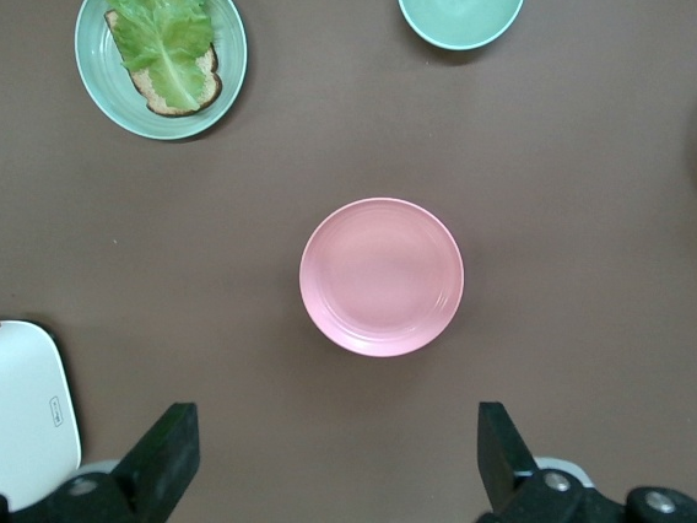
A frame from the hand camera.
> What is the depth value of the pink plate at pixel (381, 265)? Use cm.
59cm.
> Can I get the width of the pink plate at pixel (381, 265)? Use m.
0.20m.
